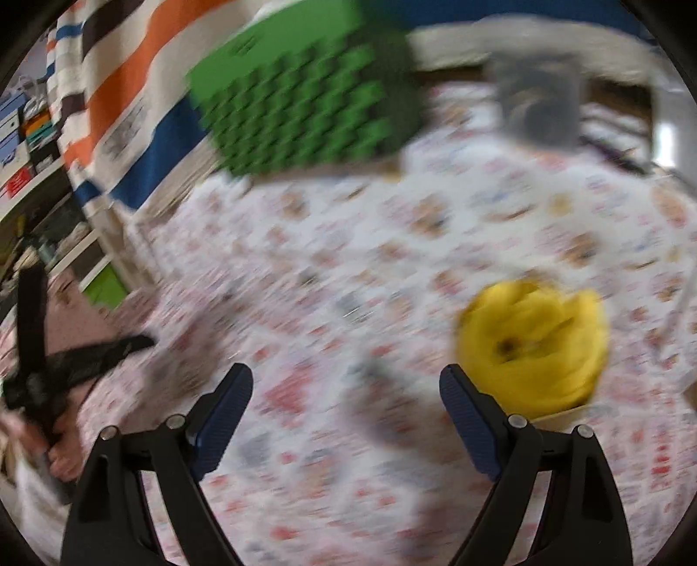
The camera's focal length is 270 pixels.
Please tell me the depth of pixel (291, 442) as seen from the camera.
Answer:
17.1 centimeters
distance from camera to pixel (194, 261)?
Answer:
42.5 centimeters
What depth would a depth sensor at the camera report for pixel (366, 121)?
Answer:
14.6 centimeters
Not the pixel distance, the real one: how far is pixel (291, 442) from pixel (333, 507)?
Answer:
5.9 centimeters
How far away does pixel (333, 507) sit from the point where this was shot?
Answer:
12.9 centimeters
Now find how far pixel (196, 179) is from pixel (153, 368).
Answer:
25.7 centimeters
